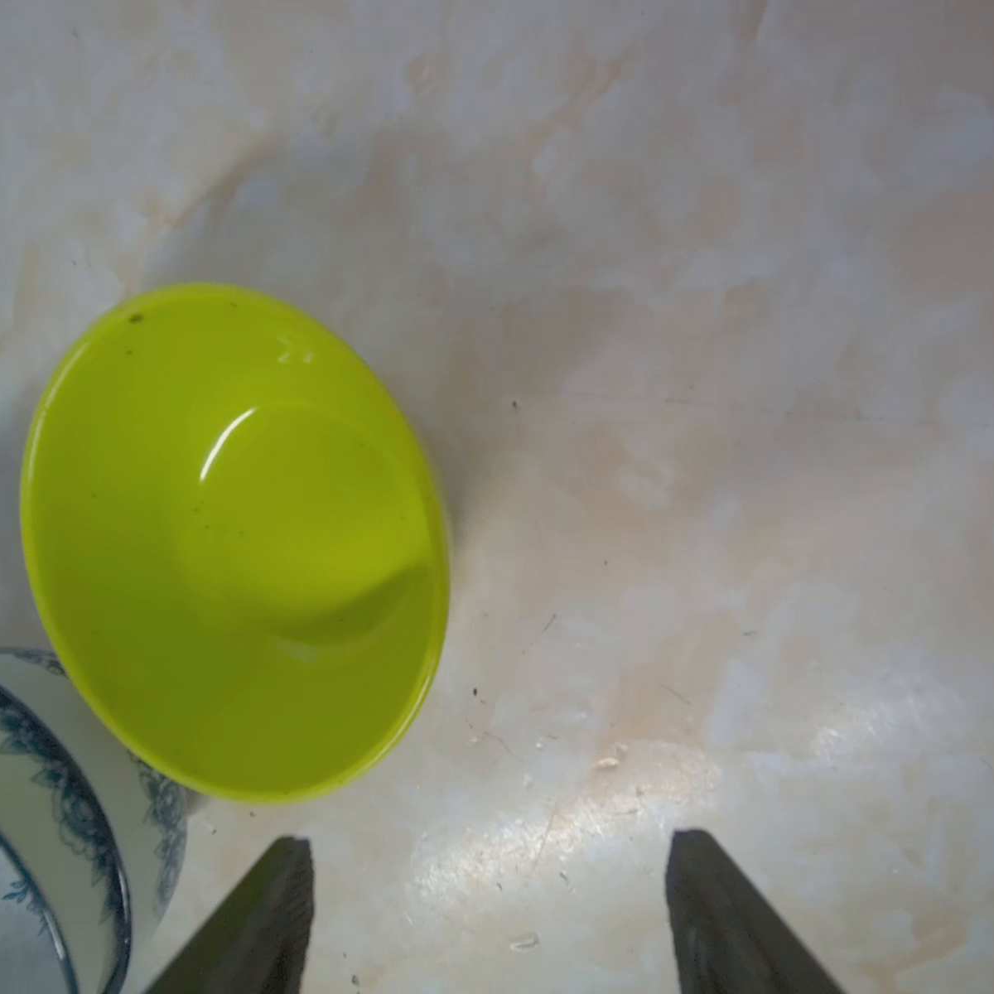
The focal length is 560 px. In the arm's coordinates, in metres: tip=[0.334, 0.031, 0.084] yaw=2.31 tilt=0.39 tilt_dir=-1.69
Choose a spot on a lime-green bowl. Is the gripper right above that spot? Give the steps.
Lime-green bowl: at (237, 543)
Going straight down, the gripper lands at: (549, 659)
Gap right in the picture ≈ -0.097 m
Gap up in the picture ≈ 0.029 m
Picture right, in the arm's axes = (cos(yaw), sin(yaw)) = (cos(2.31), sin(2.31)) = (-0.674, 0.739)
Picture up, in the arm's axes = (-sin(yaw), cos(yaw)) = (-0.739, -0.674)
Move = gap right · picture right + gap up · picture up = -0.097 · (-0.674, 0.739) + 0.029 · (-0.739, -0.674) = (0.044, -0.091) m
New position = tip + move = (0.334, 0.031) + (0.044, -0.091) = (0.378, -0.060) m
Distance to move = √(0.044² + (-0.091)²) = 0.101 m
Lined up (within 0.02 m)? 0.101 ≥ 0.02, so no
